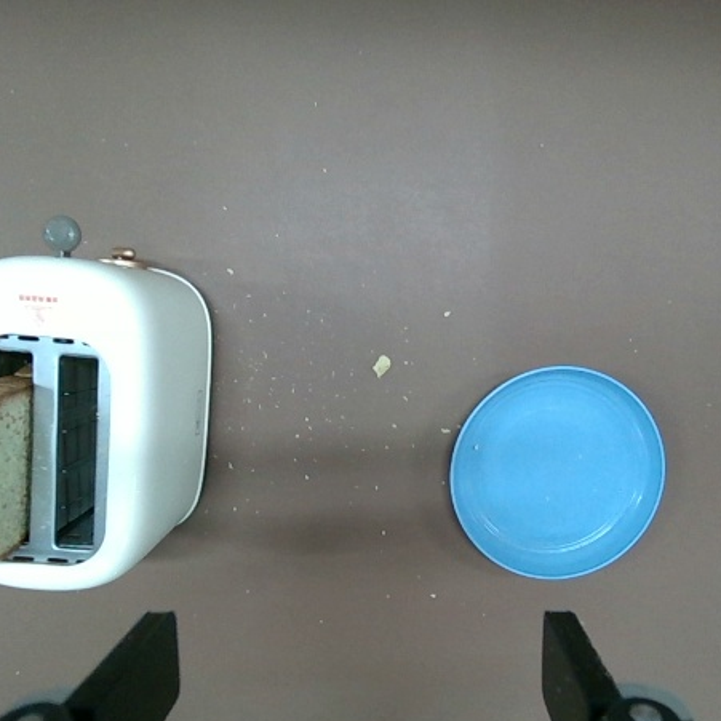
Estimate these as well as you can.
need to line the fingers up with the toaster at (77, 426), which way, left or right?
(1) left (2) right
(1) left
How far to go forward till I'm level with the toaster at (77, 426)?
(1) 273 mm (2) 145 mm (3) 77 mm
(1) 273 mm
